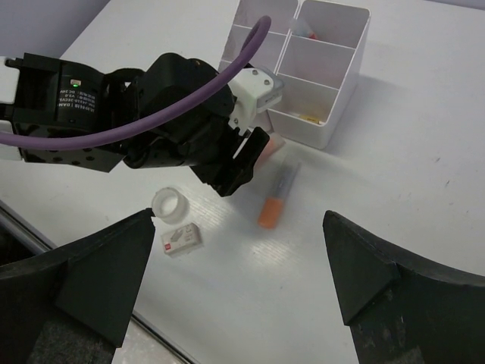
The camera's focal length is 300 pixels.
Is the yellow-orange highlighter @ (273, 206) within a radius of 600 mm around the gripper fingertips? yep
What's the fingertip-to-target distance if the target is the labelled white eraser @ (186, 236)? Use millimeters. around 308 mm
